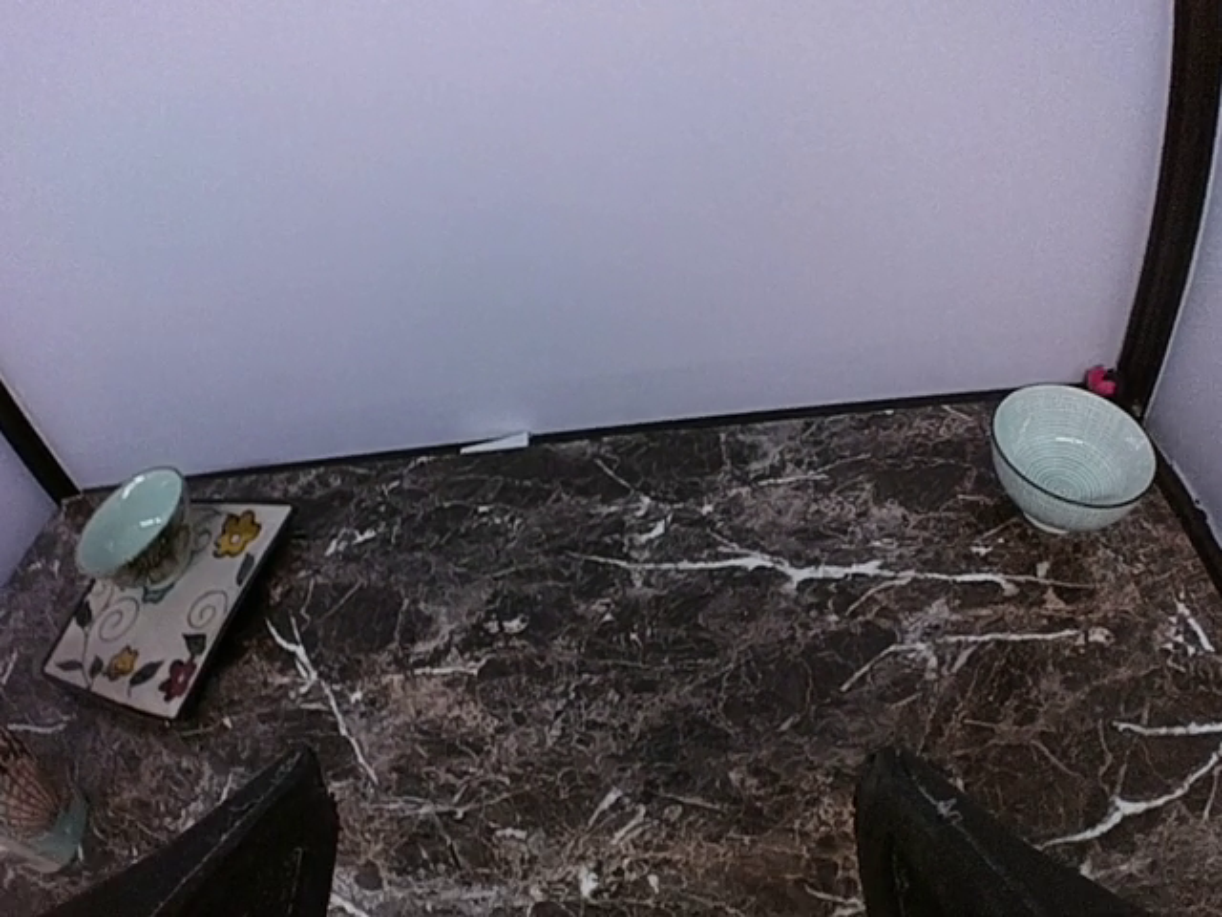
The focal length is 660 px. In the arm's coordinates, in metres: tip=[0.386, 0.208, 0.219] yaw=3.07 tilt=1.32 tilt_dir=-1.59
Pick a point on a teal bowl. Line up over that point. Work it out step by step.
Teal bowl: pixel (1075, 463)
Where the gripper would land: below the image
Gap right in the image: about 0.281 m
Gap up in the image: about 0.224 m
Image right, in the arm's axes = (cos(yaw), sin(yaw)) = (cos(3.07), sin(3.07)) = (-0.997, 0.072)
Image up, in the arm's axes = (-sin(yaw), cos(yaw)) = (-0.072, -0.997)
Move = gap right * image right + gap up * image up = 0.281 * (-0.997, 0.072) + 0.224 * (-0.072, -0.997) = (-0.296, -0.203) m
Target = tip + move = (0.386, 0.208) + (-0.296, -0.203) = (0.090, 0.005) m
Distance to move = sqrt((-0.296)^2 + (-0.203)^2) = 0.359 m
Lined up already (within 0.02 m)? 0.359 >= 0.02, so no
